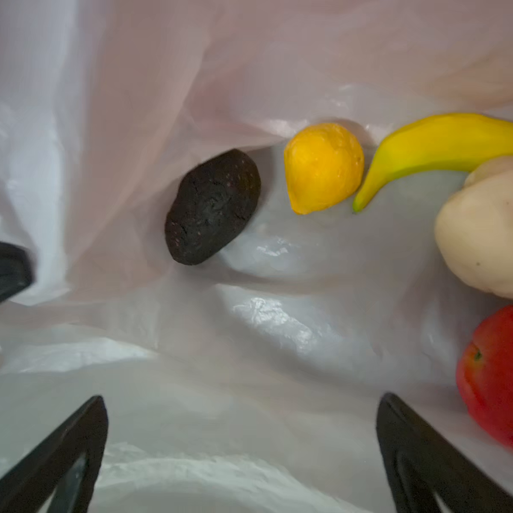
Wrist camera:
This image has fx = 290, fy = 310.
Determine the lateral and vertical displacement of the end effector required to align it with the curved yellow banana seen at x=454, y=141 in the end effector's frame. right 5.2 inches, up 2.6 inches
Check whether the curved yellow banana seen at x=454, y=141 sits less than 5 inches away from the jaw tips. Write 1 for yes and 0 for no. 0
